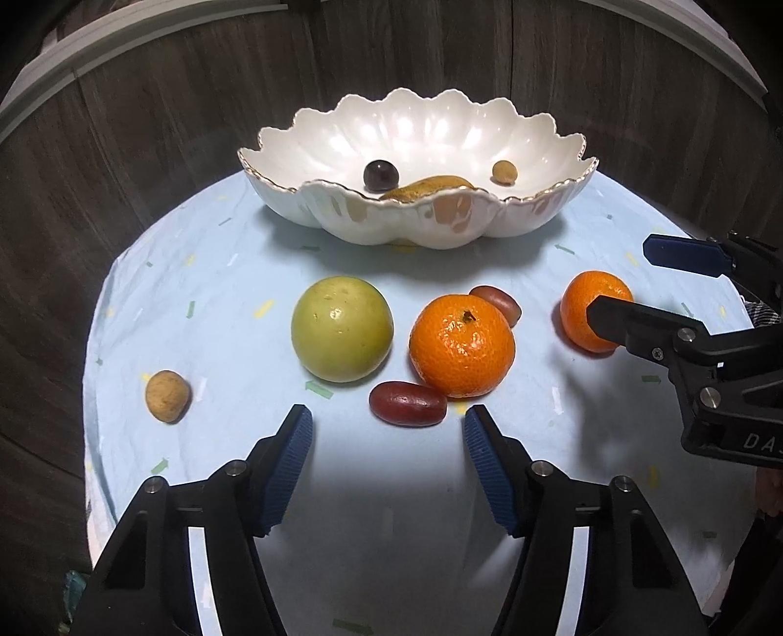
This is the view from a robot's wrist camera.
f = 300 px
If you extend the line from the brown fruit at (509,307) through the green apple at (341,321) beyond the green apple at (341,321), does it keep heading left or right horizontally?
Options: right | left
left
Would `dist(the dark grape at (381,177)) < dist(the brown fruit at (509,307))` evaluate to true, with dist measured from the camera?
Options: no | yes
no
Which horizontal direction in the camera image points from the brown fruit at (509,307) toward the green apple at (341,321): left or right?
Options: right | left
left
